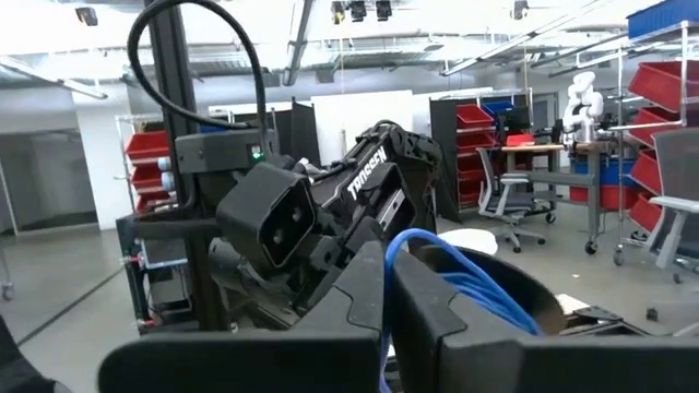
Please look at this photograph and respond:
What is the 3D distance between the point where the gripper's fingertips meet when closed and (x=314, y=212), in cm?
12.1

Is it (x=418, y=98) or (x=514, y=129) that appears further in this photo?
(x=418, y=98)

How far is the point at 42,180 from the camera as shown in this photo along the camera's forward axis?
16.071 ft

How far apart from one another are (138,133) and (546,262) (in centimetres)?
407.1

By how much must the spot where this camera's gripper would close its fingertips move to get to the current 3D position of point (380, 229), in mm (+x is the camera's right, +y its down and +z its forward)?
(8, 1, 112)

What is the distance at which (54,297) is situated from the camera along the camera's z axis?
3239mm

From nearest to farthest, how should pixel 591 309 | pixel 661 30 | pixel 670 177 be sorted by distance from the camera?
pixel 591 309
pixel 670 177
pixel 661 30

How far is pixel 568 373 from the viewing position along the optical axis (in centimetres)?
3.6

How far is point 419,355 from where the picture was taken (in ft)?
0.232

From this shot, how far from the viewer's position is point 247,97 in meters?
5.041

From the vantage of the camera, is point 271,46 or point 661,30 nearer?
point 661,30

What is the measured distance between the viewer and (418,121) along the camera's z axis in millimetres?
4972

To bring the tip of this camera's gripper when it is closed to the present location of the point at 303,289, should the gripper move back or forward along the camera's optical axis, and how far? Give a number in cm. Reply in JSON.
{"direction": "forward", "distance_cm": 10.1}

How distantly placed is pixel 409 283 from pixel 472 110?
197.92 inches

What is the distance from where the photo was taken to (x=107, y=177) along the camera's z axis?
16.500ft

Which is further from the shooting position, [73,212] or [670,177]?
[73,212]

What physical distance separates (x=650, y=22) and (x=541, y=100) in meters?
2.544

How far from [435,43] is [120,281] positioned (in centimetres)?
480.1

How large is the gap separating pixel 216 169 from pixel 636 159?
345.3 cm

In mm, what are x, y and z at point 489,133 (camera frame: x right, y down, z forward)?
(1775, -829, 4508)

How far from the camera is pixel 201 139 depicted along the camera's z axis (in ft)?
0.841

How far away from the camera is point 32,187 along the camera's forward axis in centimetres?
488.4

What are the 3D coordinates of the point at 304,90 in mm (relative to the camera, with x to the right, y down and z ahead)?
(-690, -1593, 5182)

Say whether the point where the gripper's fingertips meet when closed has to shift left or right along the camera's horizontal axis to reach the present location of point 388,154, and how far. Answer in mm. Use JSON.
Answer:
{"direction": "right", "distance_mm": 38}

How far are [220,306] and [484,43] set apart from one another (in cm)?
559.1

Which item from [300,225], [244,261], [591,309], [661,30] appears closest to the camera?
[300,225]

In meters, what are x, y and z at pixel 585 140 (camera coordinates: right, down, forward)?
(2.012, -0.500, 3.003)
